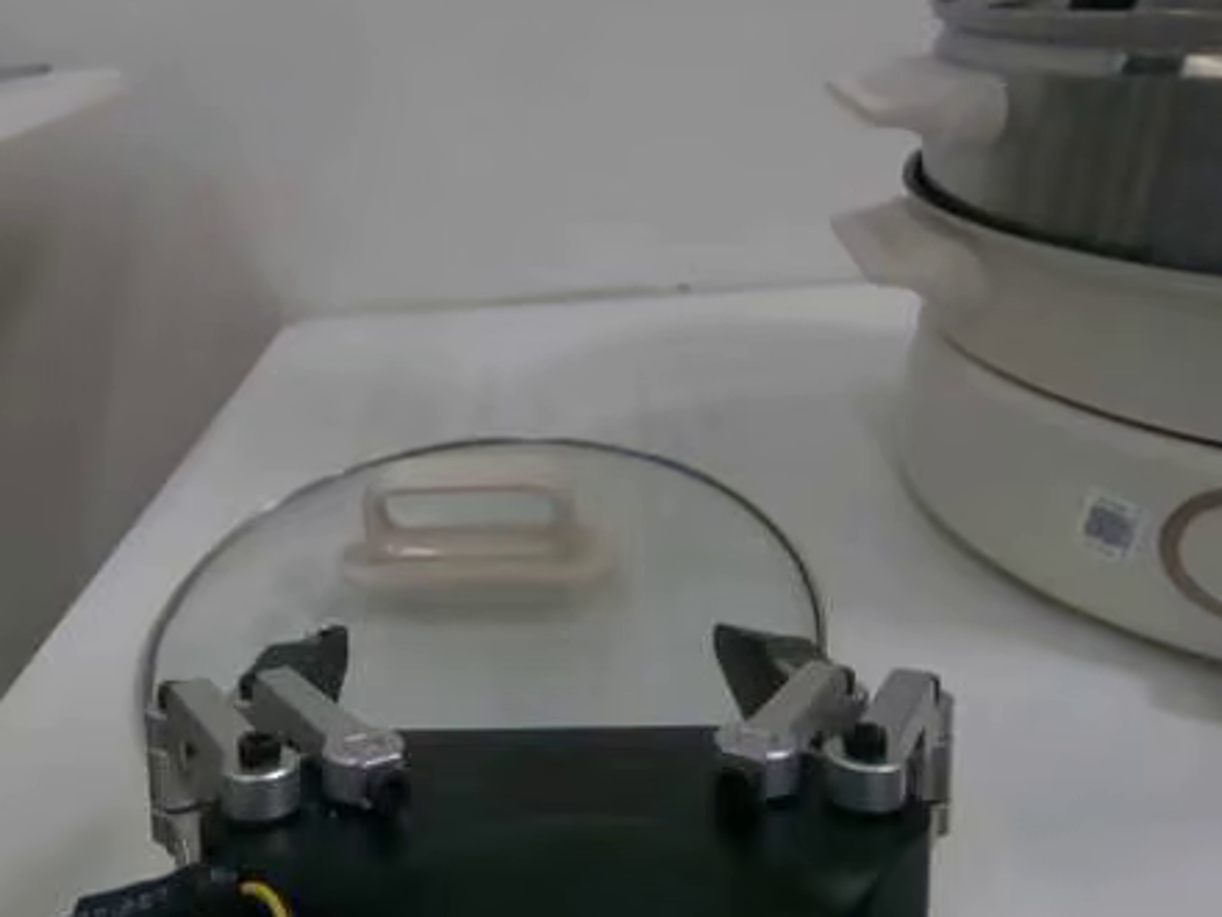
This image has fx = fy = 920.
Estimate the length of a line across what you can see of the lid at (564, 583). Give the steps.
Actual span ≈ 28.6 cm
Edges: (184, 583), (809, 583)
Apparent span = 809 − 184 = 625 px
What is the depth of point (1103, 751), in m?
0.304
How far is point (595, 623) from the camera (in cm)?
38.2
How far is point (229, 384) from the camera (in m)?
0.787
